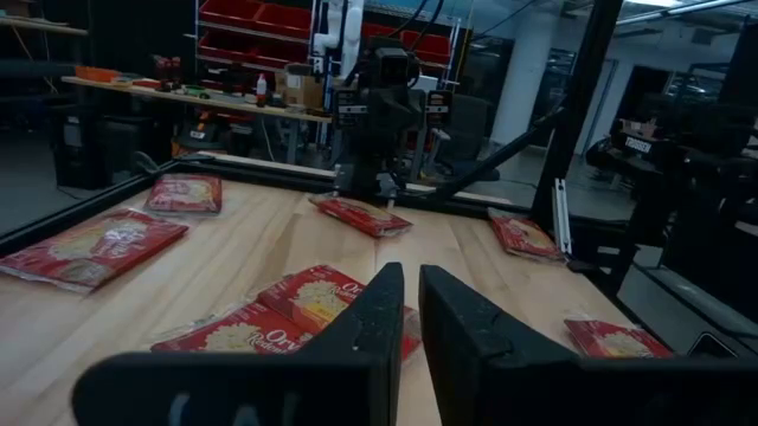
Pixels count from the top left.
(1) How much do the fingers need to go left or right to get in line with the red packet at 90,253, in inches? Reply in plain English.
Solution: 12.4 inches to the left.
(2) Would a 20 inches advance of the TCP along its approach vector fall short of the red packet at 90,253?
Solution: No.
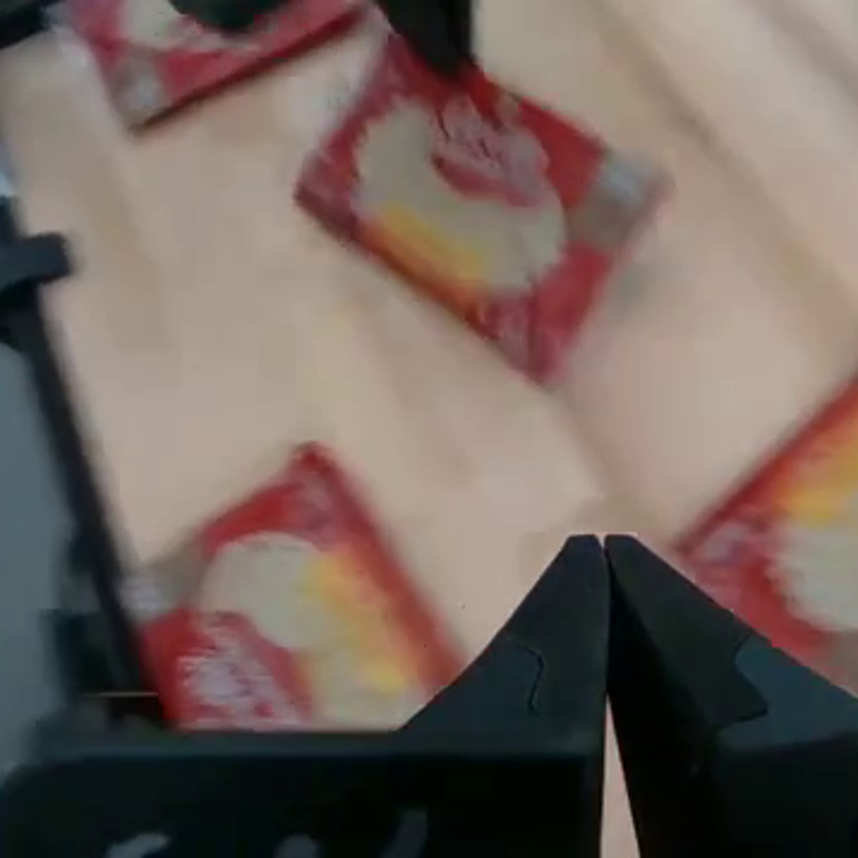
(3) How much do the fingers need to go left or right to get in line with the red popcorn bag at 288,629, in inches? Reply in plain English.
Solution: 4.2 inches to the left.
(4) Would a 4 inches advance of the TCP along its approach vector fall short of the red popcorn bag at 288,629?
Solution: Yes.
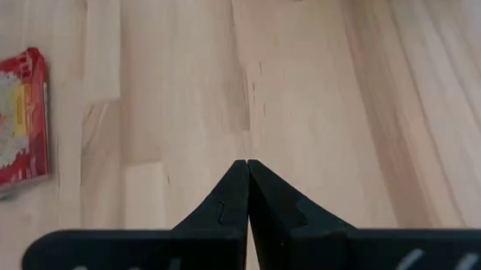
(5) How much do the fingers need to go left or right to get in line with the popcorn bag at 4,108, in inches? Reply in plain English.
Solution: 10.2 inches to the left.
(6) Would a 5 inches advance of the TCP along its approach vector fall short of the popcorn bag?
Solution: Yes.
